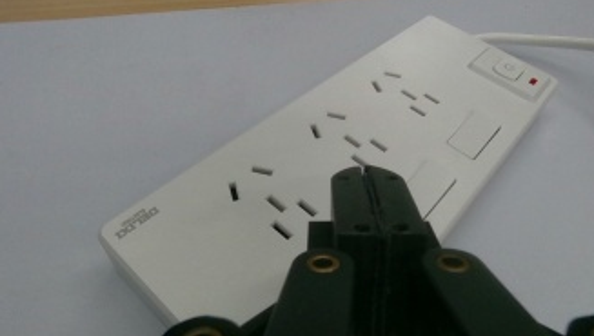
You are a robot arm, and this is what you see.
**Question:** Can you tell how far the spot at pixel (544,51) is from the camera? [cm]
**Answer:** ~27 cm

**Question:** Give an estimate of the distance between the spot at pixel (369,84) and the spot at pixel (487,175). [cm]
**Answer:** ~7 cm

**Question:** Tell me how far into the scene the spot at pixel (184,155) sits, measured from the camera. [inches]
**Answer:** ~7 in

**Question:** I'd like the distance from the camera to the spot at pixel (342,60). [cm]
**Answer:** ~24 cm

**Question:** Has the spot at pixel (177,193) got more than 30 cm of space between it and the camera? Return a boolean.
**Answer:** False

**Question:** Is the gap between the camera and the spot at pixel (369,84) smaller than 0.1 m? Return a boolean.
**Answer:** False

